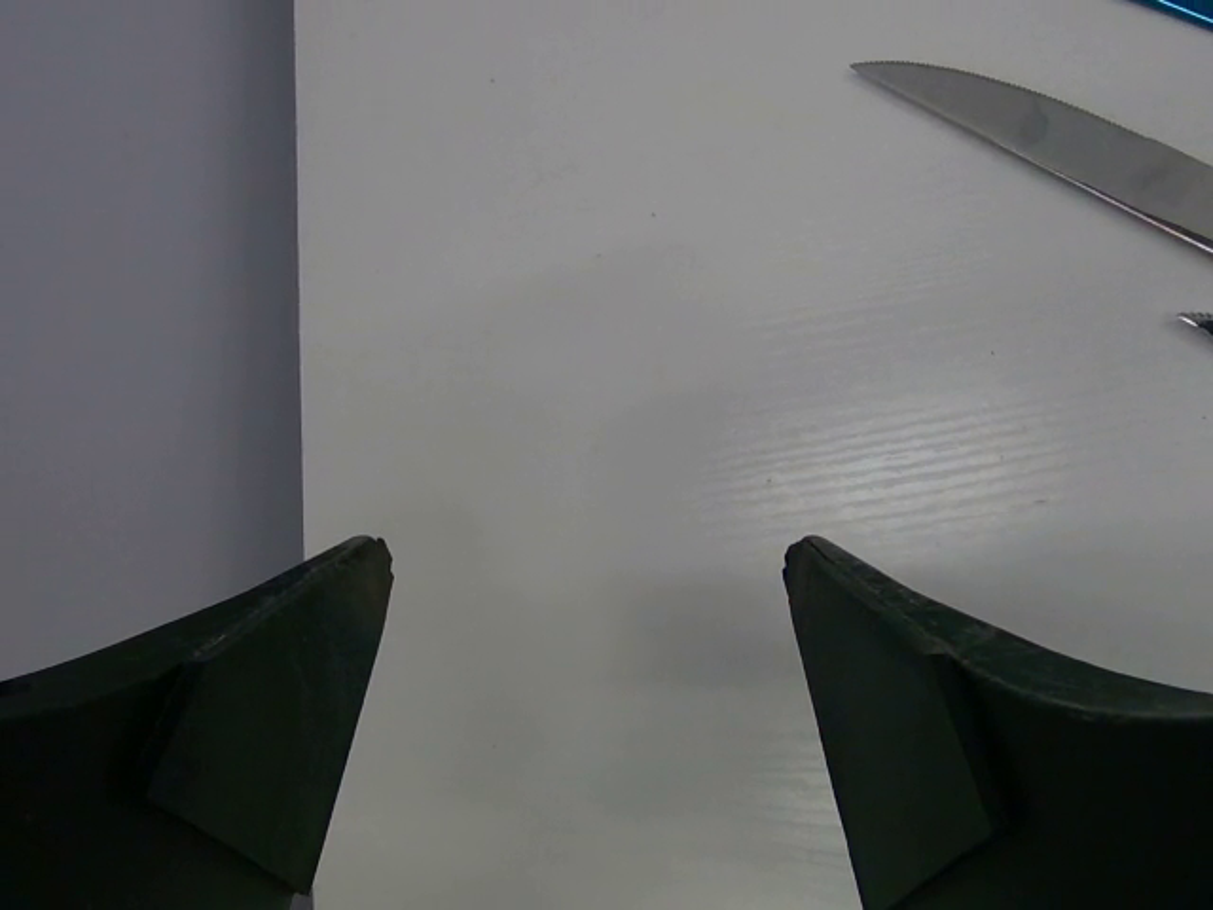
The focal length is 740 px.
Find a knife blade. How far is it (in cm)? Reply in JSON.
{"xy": [1147, 179], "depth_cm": 19.0}
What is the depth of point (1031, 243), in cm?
20.2
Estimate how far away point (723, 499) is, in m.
0.237
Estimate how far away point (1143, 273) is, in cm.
19.0
